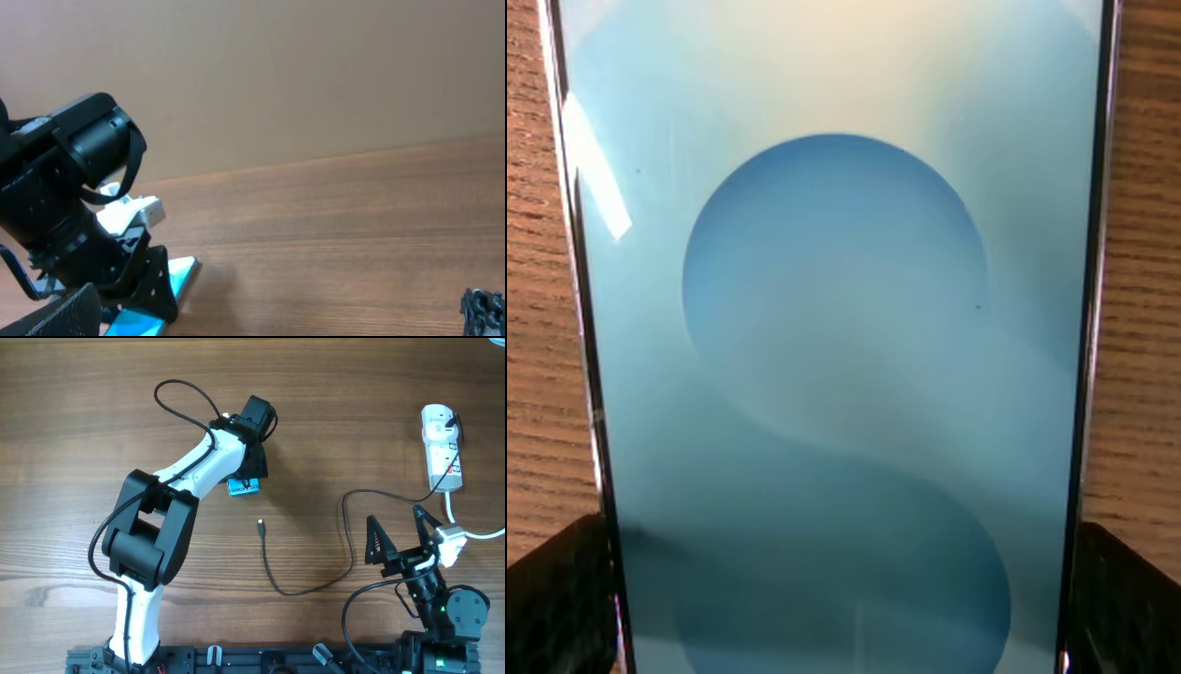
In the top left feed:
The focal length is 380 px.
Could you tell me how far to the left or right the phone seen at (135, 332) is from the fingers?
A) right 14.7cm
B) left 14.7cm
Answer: B
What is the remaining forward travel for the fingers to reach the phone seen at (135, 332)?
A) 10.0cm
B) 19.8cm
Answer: B
